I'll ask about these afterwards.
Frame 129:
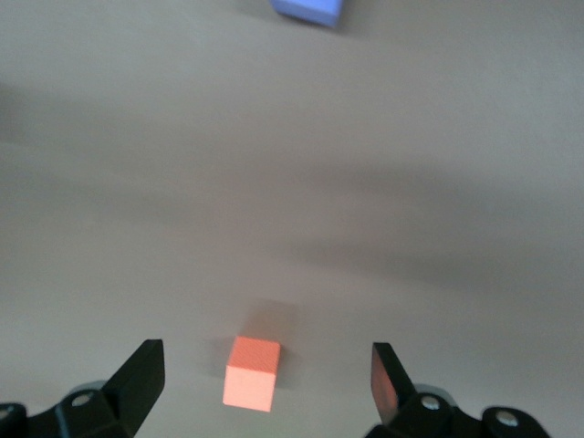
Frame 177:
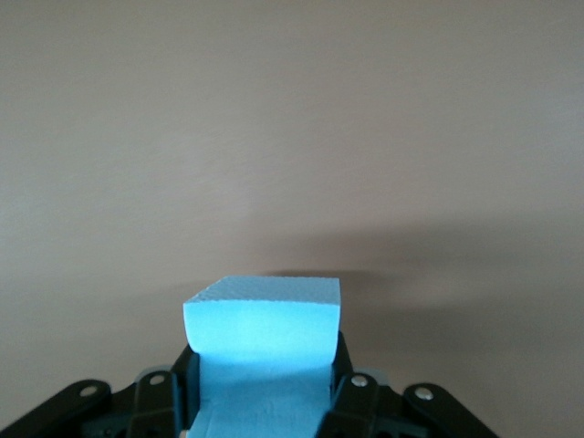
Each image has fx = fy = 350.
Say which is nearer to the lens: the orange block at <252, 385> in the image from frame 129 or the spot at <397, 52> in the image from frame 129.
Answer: The spot at <397, 52> in the image from frame 129 is the nearer one.
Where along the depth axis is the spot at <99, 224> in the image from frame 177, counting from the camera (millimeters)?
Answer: It's 242 mm away.
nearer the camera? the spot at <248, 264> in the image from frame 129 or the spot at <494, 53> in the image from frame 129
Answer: Going with the spot at <494, 53> in the image from frame 129.
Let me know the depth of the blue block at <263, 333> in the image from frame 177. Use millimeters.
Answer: Depth: 128 mm.
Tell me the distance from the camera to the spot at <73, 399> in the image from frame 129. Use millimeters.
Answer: 105 mm from the camera.
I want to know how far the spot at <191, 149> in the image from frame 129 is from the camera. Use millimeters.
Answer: I'd estimate 393 mm.
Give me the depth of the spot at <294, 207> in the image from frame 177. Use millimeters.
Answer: Somewhere near 234 mm.
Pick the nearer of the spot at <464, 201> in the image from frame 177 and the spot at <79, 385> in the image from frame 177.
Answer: The closer one is the spot at <79, 385> in the image from frame 177.
